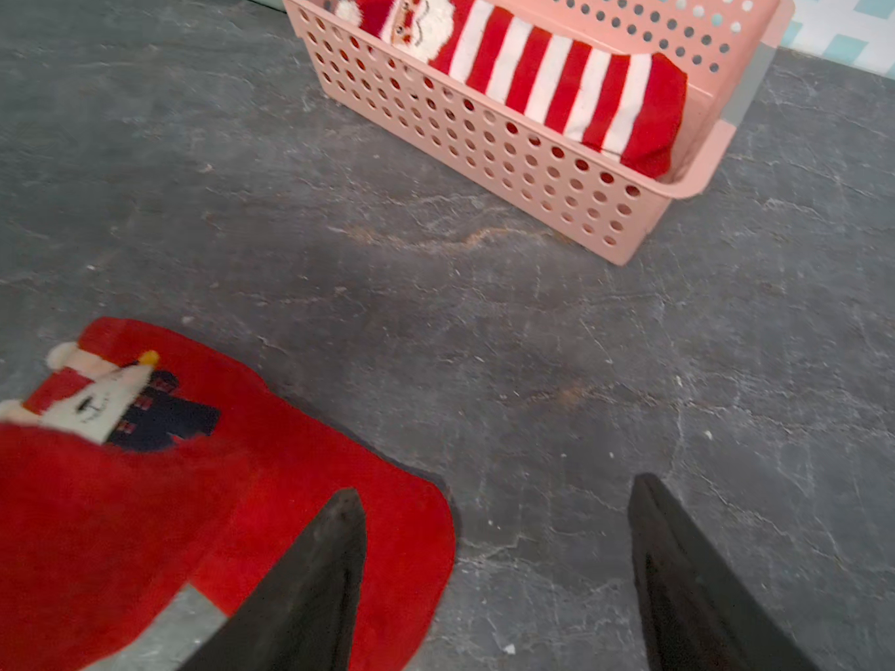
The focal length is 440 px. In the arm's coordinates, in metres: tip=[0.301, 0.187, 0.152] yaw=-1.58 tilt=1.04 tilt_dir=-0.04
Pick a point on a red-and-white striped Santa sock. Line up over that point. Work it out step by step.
Red-and-white striped Santa sock: at (537, 68)
Spot straight below the gripper: (477, 553)
Error right in the image ~ 0.035 m
Error up in the image ~ 0.272 m
Image right, in the arm's axes = (cos(yaw), sin(yaw)) = (cos(-1.58), sin(-1.58)) = (-0.009, -1.000)
Image up, in the arm's axes = (-sin(yaw), cos(yaw)) = (1.000, -0.009)
Move = error right * image right + error up * image up = 0.035 * (-0.009, -1.000) + 0.272 * (1.000, -0.009) = (0.272, -0.037) m
Goal = tip + move = (0.301, 0.187) + (0.272, -0.037) = (0.573, 0.150) m
Distance to move = sqrt(0.272**2 + (-0.037)**2) = 0.275 m
Lined up already (within 0.02 m)? 0.275 >= 0.02, so no
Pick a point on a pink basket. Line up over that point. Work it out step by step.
Pink basket: at (483, 162)
Spot straight below the gripper: (477, 553)
Error right in the image ~ -0.002 m
Error up in the image ~ 0.208 m
Image right, in the arm's axes = (cos(yaw), sin(yaw)) = (cos(-1.58), sin(-1.58)) = (-0.009, -1.000)
Image up, in the arm's axes = (-sin(yaw), cos(yaw)) = (1.000, -0.009)
Move = error right * image right + error up * image up = -0.002 * (-0.009, -1.000) + 0.208 * (1.000, -0.009) = (0.208, 0.000) m
Goal = tip + move = (0.301, 0.187) + (0.208, 0.000) = (0.509, 0.187) m
Distance to move = sqrt(0.208**2 + 0.000**2) = 0.208 m
Lined up already (within 0.02 m)? 0.208 >= 0.02, so no
